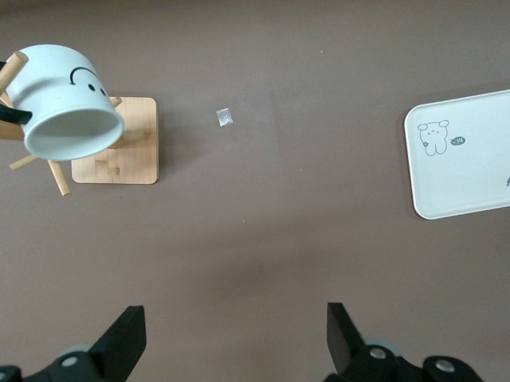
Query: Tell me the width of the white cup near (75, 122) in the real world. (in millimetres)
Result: approximately 81 millimetres
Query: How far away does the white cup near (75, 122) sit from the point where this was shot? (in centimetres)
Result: approximately 31.5 centimetres
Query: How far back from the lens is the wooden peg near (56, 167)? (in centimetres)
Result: approximately 35.1 centimetres
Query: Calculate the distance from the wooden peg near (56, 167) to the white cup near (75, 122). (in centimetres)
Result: approximately 7.1 centimetres
